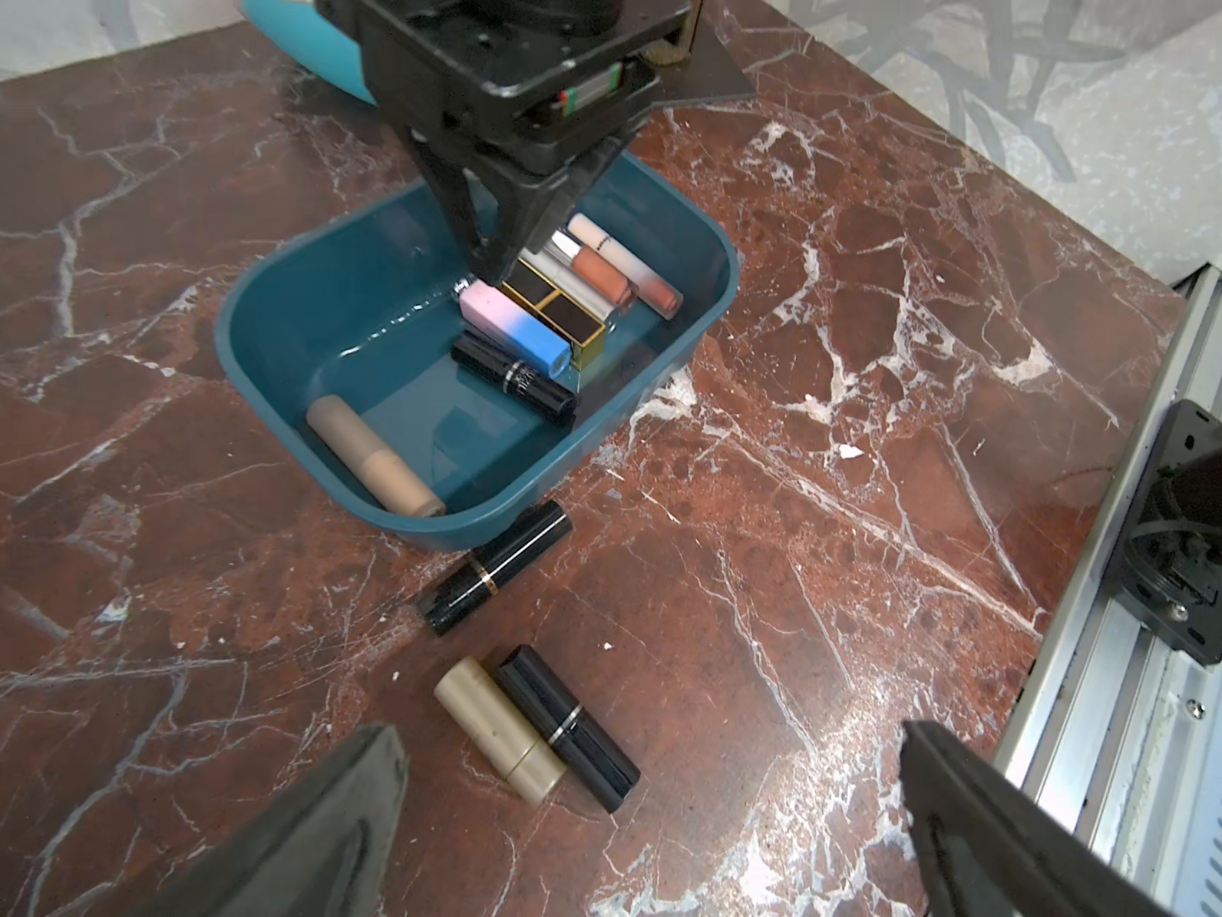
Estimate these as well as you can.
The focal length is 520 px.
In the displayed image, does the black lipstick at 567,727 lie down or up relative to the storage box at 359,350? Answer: down
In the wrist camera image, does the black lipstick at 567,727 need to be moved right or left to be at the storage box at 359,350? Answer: left
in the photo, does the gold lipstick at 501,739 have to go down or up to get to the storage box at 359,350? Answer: up
